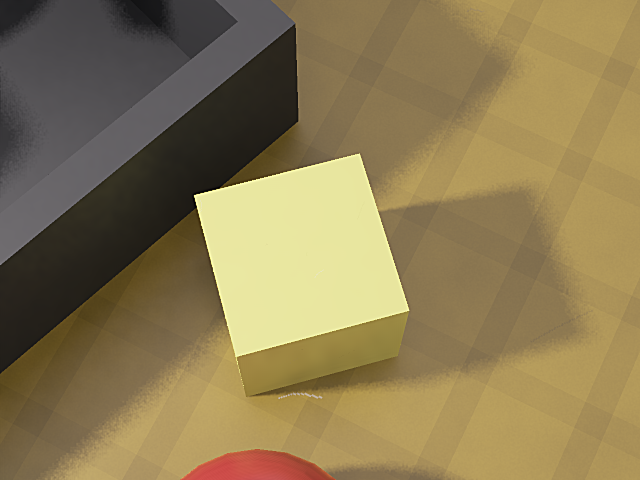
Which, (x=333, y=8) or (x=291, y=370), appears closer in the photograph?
(x=291, y=370)

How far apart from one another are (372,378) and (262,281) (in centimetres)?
7.1

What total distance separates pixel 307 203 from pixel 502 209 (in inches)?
3.80

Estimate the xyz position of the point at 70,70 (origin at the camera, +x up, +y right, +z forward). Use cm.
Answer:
(6.8, -10.0, 47.5)

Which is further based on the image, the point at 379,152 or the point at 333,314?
the point at 379,152

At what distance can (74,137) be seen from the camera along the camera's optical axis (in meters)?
0.464

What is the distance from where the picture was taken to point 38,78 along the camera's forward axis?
47.3 cm

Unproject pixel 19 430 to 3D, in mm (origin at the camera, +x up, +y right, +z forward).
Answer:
(-69, -108, 428)

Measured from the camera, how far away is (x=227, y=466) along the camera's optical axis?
0.367m

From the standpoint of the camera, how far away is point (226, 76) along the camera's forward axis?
1.290 ft

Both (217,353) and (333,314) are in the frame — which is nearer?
(333,314)

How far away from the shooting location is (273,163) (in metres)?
0.464

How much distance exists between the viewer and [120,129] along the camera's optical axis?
38.6cm

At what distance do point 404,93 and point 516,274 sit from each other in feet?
0.283

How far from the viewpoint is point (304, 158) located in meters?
0.465

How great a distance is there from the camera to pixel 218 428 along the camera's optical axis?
428 mm

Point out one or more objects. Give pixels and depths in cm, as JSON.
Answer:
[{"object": "block", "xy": [303, 274], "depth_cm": 38.8}]

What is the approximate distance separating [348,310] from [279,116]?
0.330 feet
